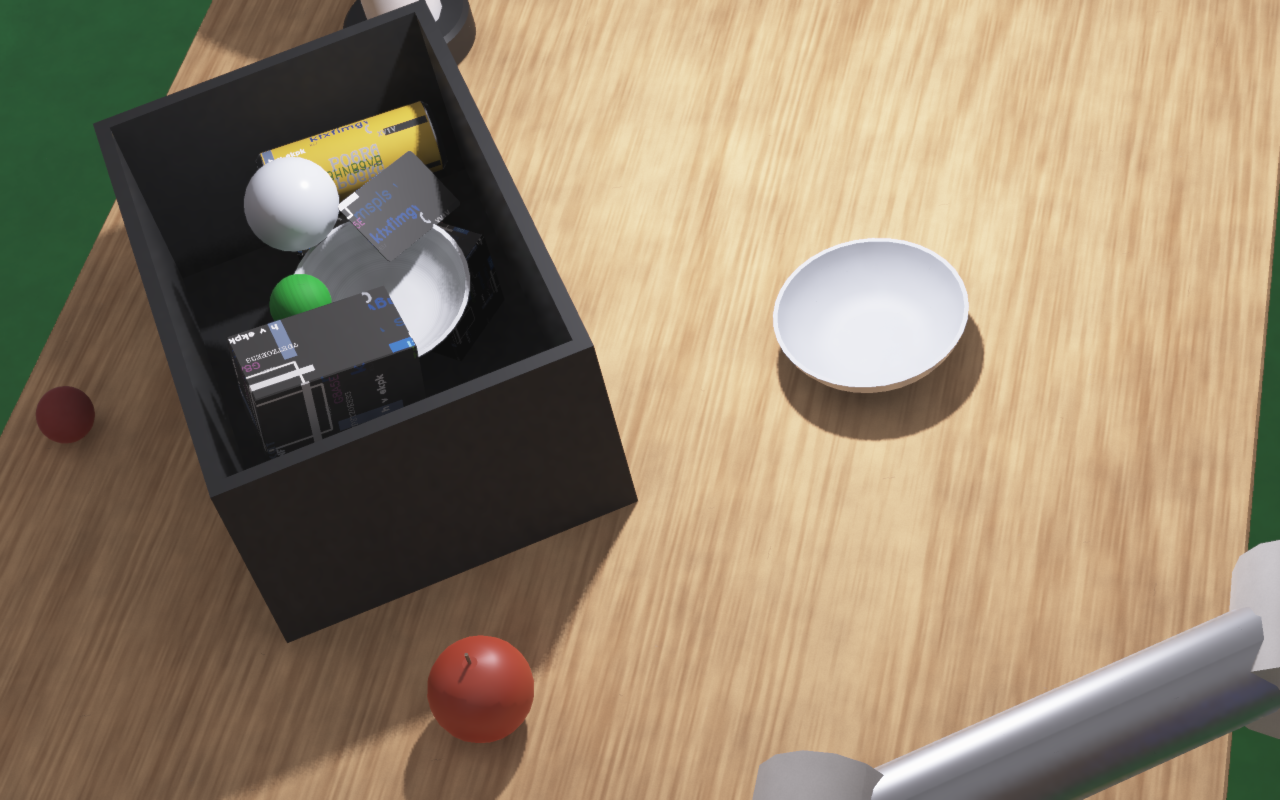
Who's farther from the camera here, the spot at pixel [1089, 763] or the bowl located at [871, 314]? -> The bowl located at [871, 314].
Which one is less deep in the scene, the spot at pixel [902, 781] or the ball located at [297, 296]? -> The spot at pixel [902, 781].
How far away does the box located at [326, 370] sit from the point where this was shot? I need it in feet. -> Around 4.9 feet.
